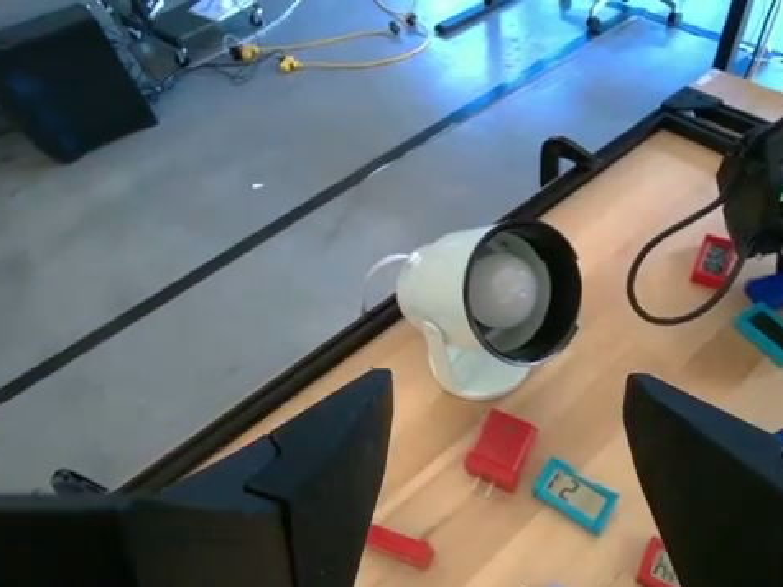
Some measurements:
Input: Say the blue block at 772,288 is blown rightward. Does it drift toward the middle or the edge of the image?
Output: the edge
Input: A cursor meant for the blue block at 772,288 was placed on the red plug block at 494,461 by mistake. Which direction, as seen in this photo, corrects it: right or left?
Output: right
